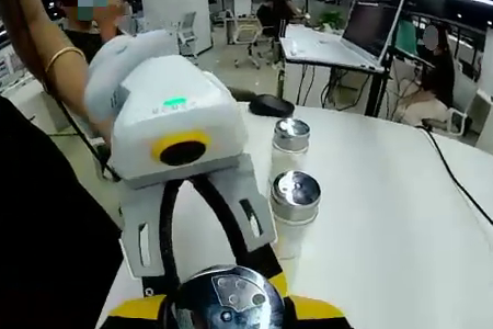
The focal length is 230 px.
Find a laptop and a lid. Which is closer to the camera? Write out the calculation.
Laptop: at (368, 20), depth ≈ 42.9 cm
Lid: at (296, 192), depth ≈ 18.7 cm
Depths: 18.7 < 42.9
Closer to the camera: lid
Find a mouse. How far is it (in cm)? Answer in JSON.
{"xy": [266, 104], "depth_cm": 45.6}
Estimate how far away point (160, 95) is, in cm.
8.8
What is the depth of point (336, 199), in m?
0.29
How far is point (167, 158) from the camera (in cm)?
10.2
